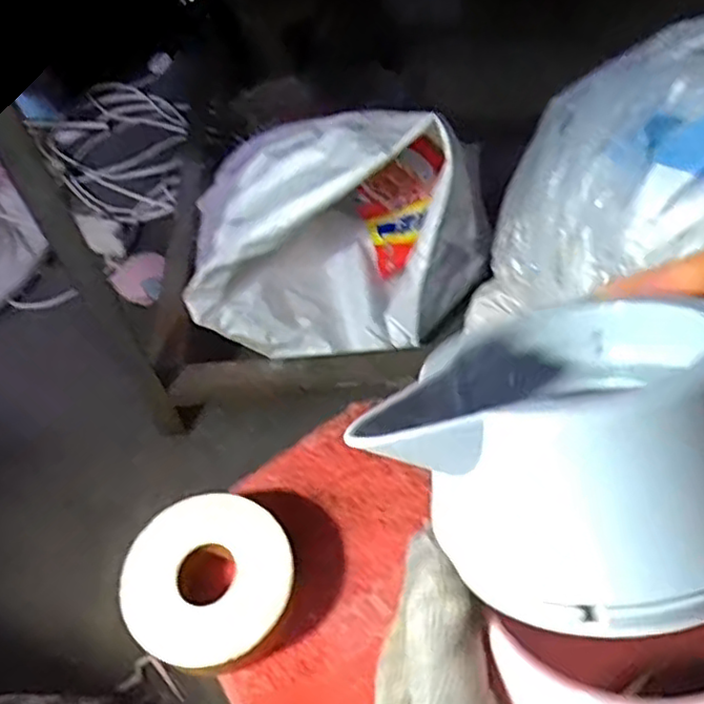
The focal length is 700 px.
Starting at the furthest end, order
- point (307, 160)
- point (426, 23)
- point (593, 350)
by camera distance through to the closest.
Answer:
point (426, 23) > point (307, 160) > point (593, 350)

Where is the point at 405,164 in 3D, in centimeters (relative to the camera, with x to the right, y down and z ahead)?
(7.3, -25.6, 96.2)

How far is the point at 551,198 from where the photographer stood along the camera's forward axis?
57.5cm

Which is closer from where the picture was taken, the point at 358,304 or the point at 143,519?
the point at 143,519

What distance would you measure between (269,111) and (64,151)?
0.396 metres

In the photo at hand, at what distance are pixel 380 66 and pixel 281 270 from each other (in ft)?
1.951

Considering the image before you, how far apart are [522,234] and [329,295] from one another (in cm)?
48.4

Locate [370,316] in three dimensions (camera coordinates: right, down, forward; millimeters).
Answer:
(26, -50, 1001)

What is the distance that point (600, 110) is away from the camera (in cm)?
57.0

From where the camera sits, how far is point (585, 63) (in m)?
1.506

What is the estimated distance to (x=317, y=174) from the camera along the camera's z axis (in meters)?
0.811

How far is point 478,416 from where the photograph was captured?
163mm

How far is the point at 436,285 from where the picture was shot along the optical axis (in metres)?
0.927

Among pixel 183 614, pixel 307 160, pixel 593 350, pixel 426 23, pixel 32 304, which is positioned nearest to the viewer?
pixel 593 350

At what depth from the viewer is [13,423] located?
1159 mm

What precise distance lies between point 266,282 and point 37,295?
445 mm

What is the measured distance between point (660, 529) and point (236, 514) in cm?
31.9

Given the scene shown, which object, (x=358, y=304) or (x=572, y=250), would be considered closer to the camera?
(x=572, y=250)

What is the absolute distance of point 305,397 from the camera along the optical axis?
0.923 metres

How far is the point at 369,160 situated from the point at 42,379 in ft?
2.353

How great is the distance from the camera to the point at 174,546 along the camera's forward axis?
16.66 inches

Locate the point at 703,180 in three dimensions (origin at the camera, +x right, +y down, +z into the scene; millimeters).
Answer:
(270, -132, 540)

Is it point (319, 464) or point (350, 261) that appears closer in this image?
point (319, 464)
